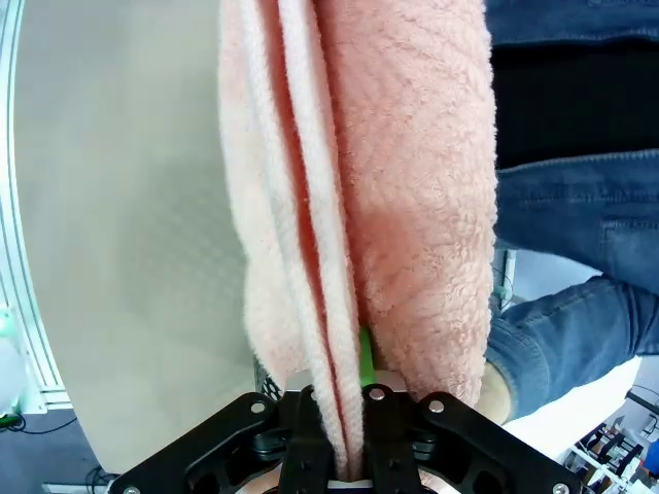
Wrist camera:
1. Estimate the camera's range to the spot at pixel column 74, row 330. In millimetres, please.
457 mm
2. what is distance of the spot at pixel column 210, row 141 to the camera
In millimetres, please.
472 mm
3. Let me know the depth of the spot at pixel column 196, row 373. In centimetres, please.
54 cm
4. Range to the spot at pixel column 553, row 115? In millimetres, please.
313 mm
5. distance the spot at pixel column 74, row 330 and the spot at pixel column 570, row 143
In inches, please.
27 in
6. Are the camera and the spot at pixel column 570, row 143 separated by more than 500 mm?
no
